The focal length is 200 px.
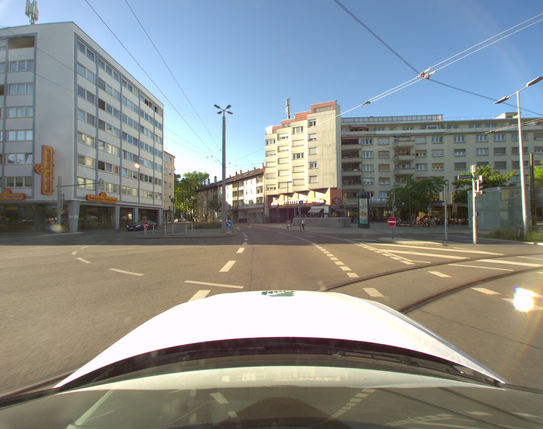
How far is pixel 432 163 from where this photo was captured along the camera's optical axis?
136ft

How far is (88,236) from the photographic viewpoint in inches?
820

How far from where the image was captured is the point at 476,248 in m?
9.90

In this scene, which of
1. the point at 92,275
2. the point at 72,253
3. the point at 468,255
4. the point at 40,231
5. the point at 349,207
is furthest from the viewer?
the point at 349,207

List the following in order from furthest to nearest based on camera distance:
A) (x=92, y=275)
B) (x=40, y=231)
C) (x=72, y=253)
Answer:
(x=40, y=231) → (x=72, y=253) → (x=92, y=275)

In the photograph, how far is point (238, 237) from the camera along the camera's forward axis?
1889 centimetres

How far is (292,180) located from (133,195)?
29.3 meters

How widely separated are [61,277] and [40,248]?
32.6 ft

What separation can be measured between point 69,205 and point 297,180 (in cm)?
3537

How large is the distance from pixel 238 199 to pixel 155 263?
54457mm

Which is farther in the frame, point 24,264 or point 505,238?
point 505,238

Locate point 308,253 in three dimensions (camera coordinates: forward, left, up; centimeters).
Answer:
(896, -144, -174)

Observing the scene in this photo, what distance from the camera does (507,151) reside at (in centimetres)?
4069

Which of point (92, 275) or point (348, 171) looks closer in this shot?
point (92, 275)

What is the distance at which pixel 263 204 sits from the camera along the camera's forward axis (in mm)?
51479

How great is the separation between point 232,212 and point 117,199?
34.3 m

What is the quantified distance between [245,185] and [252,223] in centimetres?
1162

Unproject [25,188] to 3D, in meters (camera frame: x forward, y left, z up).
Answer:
(24.47, 30.05, 2.96)

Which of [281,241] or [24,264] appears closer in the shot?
[24,264]

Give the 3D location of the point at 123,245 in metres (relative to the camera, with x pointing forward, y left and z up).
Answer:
(13.23, 9.88, -2.05)

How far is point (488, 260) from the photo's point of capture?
7.23 metres

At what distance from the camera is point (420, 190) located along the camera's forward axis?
28190 millimetres

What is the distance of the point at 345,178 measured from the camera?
142 ft
